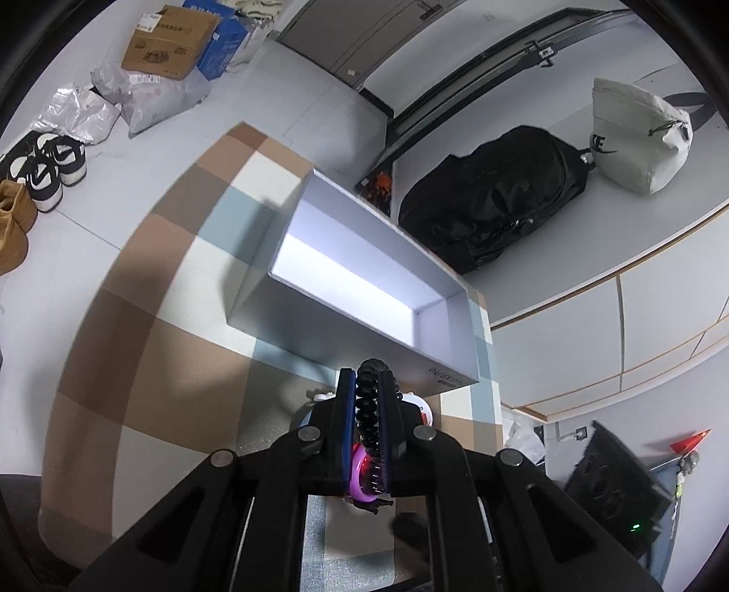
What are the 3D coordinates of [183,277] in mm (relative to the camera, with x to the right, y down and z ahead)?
(-108, -20, 143)

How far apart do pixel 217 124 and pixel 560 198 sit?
41.24 inches

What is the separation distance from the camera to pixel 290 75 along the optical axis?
1219 millimetres

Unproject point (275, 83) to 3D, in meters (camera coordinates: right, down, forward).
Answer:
(-0.468, -1.214, 1.077)

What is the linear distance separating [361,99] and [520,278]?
2.047m

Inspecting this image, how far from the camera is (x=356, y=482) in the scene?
143 mm

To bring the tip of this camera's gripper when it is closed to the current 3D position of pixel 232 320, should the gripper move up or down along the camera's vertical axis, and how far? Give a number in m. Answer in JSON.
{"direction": "up", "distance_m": 0.029}

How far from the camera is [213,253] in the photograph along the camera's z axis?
16.3 cm

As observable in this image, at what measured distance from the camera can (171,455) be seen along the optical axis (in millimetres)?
103

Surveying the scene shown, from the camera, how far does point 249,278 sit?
0.153 metres

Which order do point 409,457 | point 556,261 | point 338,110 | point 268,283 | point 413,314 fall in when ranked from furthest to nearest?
point 338,110
point 556,261
point 413,314
point 268,283
point 409,457

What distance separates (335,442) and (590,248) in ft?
1.854

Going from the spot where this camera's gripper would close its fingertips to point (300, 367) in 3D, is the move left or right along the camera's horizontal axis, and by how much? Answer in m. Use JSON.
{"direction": "left", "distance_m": 0.041}

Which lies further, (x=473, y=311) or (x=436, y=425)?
(x=473, y=311)

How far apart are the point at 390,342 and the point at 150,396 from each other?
134 millimetres

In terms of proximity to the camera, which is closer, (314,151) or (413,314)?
(413,314)

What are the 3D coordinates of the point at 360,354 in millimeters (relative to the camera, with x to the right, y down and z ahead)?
(-2, 27, 171)

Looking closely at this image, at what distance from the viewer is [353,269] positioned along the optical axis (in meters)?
0.244

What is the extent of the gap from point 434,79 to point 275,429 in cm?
251.2

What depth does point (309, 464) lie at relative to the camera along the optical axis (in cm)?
6.6

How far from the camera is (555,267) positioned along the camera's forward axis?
17.77 inches

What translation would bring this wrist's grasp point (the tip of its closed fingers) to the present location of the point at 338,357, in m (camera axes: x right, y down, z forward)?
(-0.016, -0.005, 0.048)

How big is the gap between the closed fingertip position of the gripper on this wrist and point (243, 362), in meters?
0.074

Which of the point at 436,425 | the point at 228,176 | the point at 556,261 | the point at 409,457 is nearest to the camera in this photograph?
the point at 409,457

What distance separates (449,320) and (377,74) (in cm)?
236.6

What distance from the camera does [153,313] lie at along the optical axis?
12.4 cm

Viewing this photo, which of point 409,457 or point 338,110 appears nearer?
point 409,457
